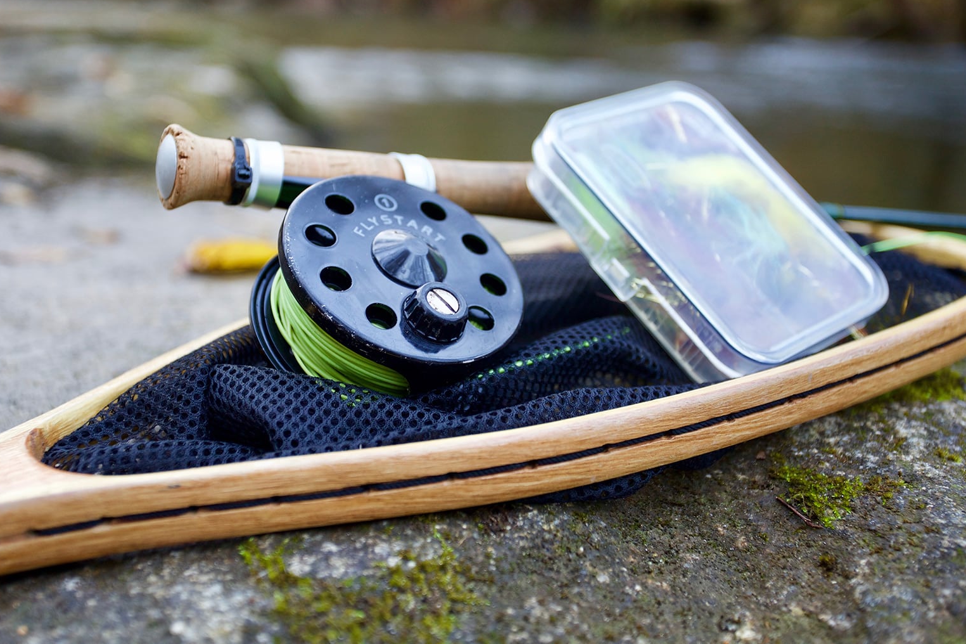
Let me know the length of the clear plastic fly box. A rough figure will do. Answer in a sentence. That's around 5 in.
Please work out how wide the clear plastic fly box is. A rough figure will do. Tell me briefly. Close to 3 in.
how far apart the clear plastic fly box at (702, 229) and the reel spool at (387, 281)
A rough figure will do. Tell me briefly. About 5 in.
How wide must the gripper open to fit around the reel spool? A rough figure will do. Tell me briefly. About 3 in, judging by the image.
